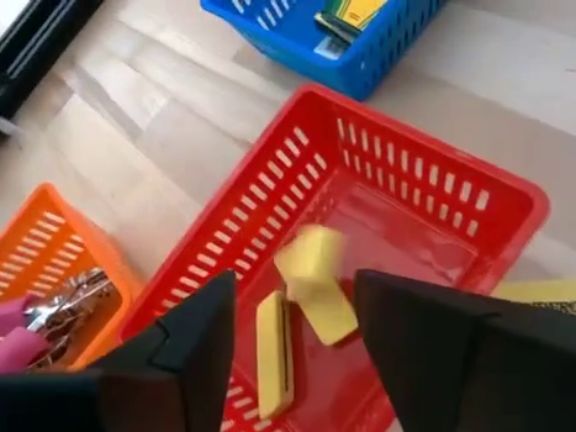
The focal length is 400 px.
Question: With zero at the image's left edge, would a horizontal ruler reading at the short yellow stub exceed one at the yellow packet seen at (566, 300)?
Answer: No

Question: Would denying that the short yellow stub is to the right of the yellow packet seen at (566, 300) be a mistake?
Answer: No

